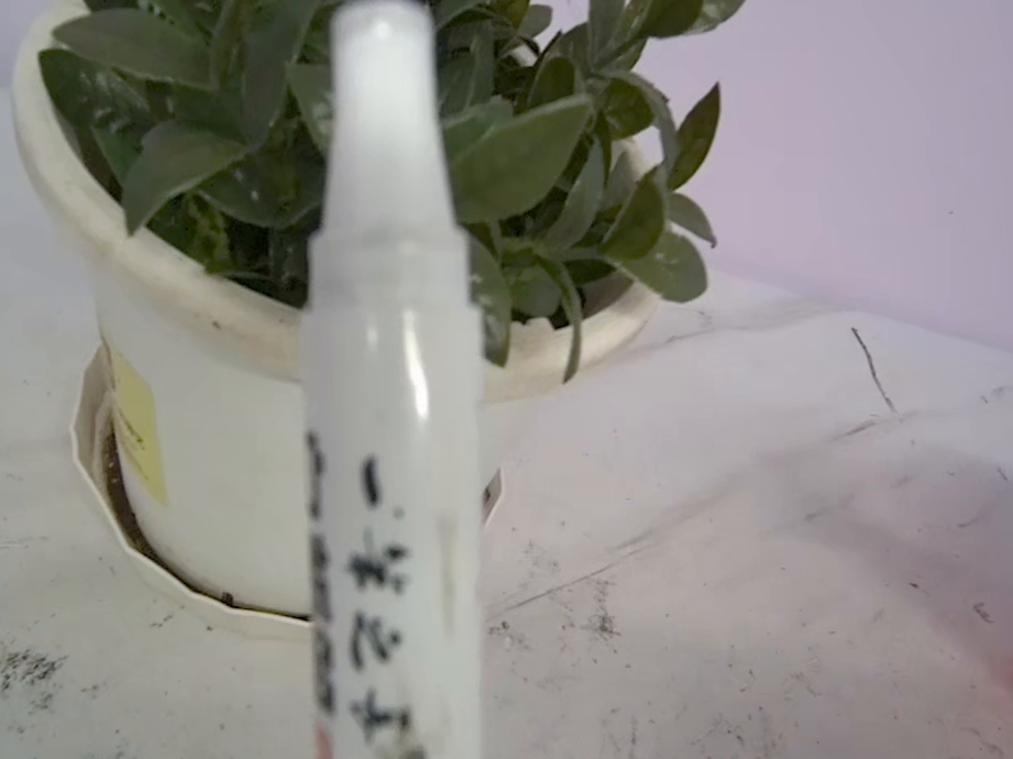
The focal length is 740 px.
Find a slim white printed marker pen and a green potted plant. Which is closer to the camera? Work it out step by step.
Slim white printed marker pen: at (392, 327), depth ≈ 5.4 cm
Green potted plant: at (172, 66), depth ≈ 12.1 cm
Depths: 5.4 < 12.1
Answer: slim white printed marker pen
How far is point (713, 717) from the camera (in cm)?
28.8
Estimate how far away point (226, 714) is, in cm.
23.9
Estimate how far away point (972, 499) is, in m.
0.42
